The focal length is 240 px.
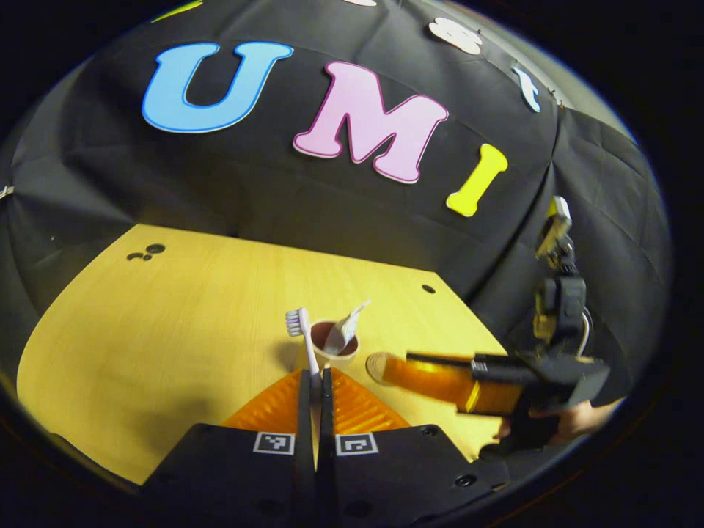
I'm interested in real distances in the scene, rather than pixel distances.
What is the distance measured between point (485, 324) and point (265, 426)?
3.751 feet

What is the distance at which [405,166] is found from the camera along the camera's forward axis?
567 millimetres

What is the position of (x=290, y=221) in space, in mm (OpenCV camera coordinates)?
(-165, -133, 609)

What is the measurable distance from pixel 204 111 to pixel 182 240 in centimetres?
39.9

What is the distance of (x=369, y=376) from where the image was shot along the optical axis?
14.91 inches

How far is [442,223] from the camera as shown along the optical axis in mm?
725

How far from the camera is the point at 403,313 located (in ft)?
1.98

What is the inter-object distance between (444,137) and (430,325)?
1.939ft

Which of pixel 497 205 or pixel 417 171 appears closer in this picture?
pixel 417 171

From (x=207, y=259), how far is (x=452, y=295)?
80.4 centimetres

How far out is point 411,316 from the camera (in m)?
0.60

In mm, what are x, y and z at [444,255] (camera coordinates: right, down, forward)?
(344, -37, 822)

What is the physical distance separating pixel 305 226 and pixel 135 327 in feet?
1.65

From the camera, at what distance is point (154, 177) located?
393mm

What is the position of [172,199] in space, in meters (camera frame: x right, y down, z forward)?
(-0.461, -0.203, 0.463)

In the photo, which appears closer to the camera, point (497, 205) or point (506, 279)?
point (497, 205)

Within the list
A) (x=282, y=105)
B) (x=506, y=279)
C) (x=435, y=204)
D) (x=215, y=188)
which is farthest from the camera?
(x=506, y=279)

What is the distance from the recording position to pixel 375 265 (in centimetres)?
79.9

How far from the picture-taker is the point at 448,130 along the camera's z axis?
52.3cm

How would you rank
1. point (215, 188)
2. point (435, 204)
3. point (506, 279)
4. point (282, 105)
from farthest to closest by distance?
point (506, 279)
point (435, 204)
point (215, 188)
point (282, 105)

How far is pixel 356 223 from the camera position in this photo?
2.159ft

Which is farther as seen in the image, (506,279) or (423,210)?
(506,279)

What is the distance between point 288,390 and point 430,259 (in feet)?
2.59
